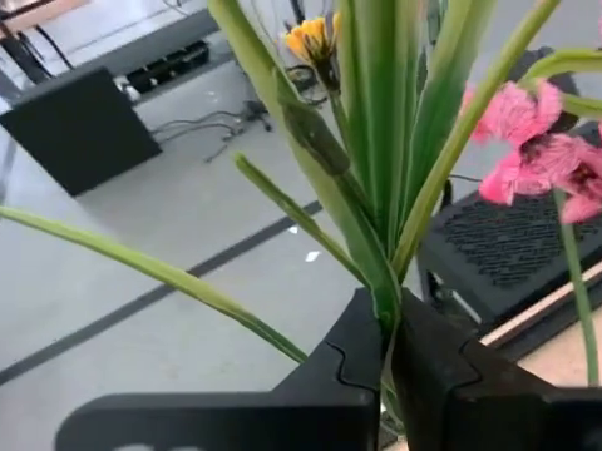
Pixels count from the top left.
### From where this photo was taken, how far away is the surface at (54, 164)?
7.3ft

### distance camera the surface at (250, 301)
5.0ft

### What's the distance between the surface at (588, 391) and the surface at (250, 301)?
5.0ft

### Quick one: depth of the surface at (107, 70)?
6.9ft

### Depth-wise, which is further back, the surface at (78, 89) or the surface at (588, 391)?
the surface at (78, 89)

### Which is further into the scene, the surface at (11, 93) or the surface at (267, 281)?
the surface at (11, 93)

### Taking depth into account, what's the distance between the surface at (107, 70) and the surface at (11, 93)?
1.5ft

